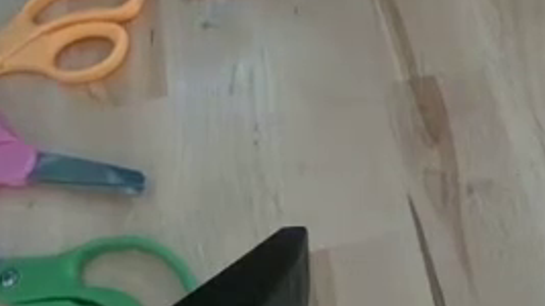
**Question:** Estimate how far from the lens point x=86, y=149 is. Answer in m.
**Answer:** around 0.284 meters

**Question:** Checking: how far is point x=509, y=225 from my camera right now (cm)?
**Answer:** around 23.4 centimeters

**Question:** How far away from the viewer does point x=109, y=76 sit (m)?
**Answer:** around 0.299 meters

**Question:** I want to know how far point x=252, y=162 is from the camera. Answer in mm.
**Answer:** around 267 millimeters

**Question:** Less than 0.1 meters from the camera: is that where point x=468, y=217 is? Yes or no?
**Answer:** no

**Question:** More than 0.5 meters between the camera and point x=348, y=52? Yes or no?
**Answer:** no

